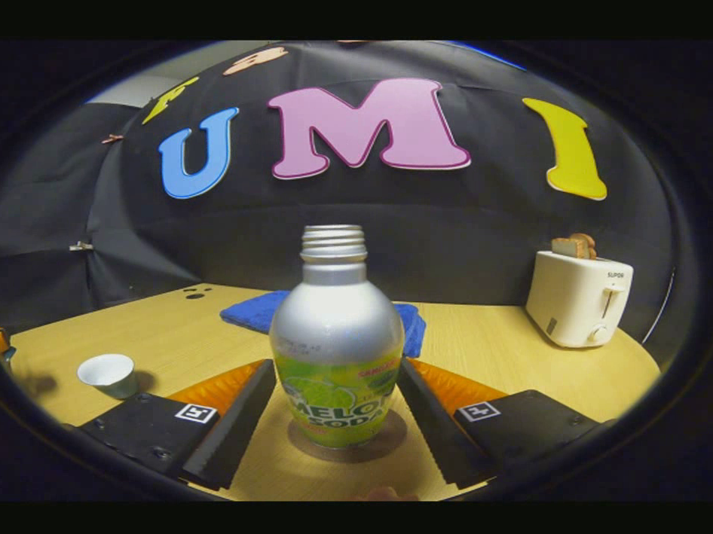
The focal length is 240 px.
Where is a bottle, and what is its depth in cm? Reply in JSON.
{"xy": [335, 326], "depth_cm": 10.7}
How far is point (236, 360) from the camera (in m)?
0.320
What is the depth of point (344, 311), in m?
0.110
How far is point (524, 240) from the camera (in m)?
0.345
